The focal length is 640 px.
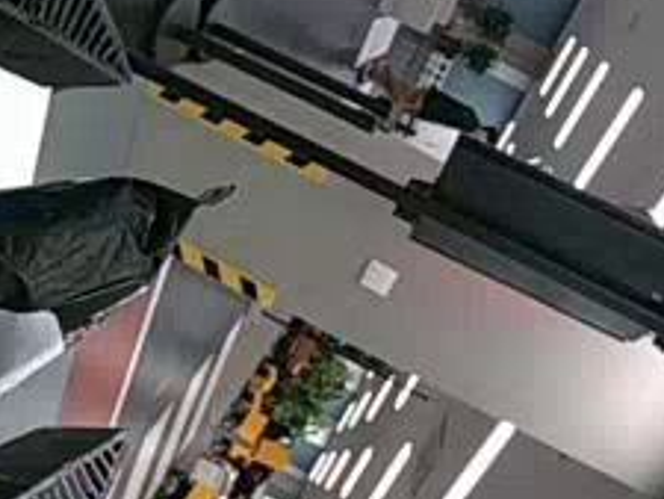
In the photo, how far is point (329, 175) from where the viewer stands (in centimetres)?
240.2

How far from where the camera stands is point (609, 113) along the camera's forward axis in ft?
20.506

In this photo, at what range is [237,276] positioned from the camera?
2.655m

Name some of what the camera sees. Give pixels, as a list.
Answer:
- black packet [28,261]

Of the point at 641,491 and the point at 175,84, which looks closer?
the point at 175,84

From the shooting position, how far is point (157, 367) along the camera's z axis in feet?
14.922

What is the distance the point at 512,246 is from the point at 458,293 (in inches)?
34.19

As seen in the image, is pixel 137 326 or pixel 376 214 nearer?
pixel 376 214

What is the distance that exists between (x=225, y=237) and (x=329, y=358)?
756.8 centimetres

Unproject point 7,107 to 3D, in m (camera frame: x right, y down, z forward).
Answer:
(-0.298, -0.131, 0.600)

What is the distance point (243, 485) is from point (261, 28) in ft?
25.359

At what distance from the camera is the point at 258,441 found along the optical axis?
9540 millimetres

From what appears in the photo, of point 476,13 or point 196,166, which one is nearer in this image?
point 196,166

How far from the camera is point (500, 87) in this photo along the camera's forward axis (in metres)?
10.746

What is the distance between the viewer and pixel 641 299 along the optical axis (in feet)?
5.242

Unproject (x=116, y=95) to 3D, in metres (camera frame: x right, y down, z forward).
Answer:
(-0.745, -0.533, 2.250)

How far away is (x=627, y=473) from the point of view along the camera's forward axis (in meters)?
2.534

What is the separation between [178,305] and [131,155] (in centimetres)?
193.1
